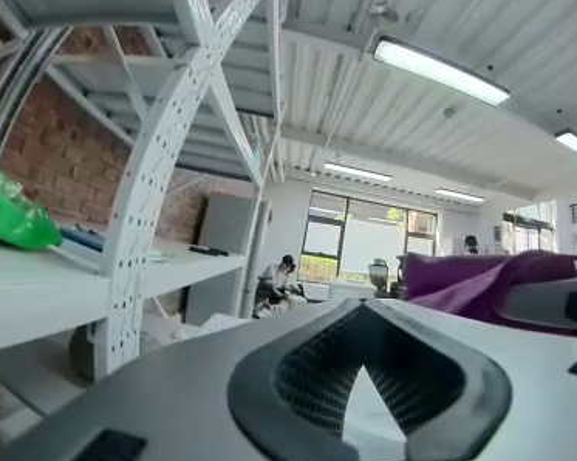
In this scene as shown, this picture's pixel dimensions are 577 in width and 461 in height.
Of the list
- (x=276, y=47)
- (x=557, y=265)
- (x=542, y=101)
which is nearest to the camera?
(x=557, y=265)

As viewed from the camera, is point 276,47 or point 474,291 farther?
point 276,47

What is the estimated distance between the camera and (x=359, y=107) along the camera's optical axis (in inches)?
97.98

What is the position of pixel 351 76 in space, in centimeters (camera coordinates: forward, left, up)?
(197.6, -57.2, 156.1)

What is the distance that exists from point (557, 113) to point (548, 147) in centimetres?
88.6

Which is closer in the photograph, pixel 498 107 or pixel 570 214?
pixel 498 107

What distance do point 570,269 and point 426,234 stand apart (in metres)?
5.06

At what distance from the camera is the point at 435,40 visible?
1.23 m

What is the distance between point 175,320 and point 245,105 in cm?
188.7

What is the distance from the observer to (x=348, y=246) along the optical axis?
4.75 meters

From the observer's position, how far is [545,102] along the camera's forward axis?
1212 mm

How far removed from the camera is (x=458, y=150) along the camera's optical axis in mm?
2724

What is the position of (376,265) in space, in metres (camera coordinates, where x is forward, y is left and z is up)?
(4.576, -1.766, -0.761)

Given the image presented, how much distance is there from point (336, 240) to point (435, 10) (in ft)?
14.27

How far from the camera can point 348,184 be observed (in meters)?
4.75

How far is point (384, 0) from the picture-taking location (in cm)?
101.5

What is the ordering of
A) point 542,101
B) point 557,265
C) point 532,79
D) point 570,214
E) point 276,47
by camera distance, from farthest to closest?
point 570,214 > point 542,101 > point 532,79 > point 276,47 > point 557,265

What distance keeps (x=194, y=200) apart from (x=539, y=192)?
5.86 meters

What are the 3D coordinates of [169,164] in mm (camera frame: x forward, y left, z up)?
(393, 209, 105)

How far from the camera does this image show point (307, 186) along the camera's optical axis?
507.8cm

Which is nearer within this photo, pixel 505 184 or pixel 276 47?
pixel 276 47

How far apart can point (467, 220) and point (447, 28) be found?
4.12 m

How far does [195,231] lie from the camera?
2276 mm
